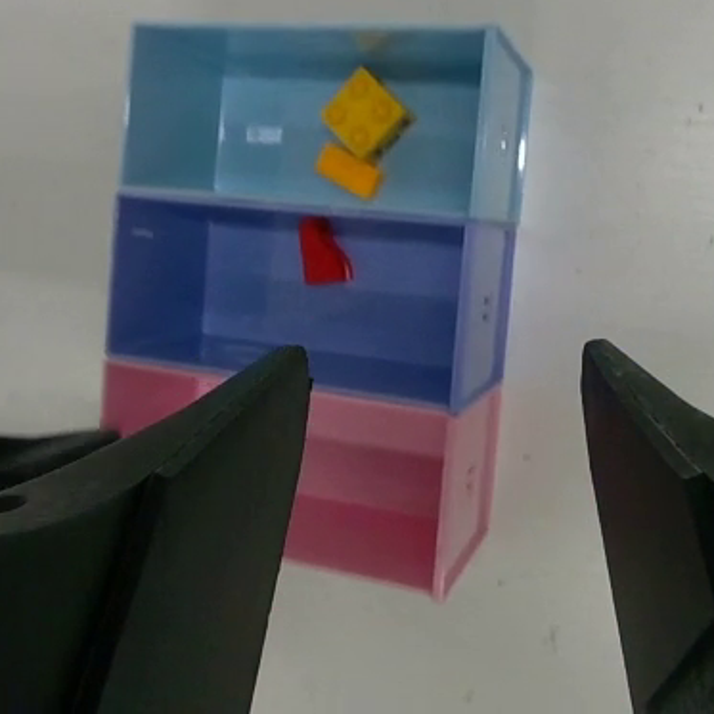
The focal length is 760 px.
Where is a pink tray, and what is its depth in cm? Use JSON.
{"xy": [393, 508], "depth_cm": 37.0}
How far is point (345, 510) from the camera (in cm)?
36.8
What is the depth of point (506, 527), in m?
0.359
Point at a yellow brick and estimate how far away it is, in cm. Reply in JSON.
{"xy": [366, 119], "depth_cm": 35.0}
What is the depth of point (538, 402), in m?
0.353
